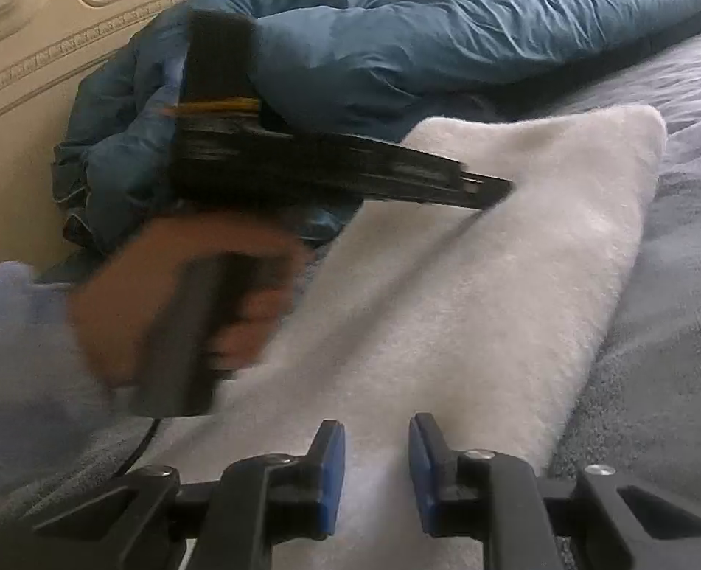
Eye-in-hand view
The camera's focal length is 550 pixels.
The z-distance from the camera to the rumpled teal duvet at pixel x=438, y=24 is 66.9 centimeters.
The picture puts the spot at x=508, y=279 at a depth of 19.9 centimeters.
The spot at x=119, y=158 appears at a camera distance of 64.6 centimeters.
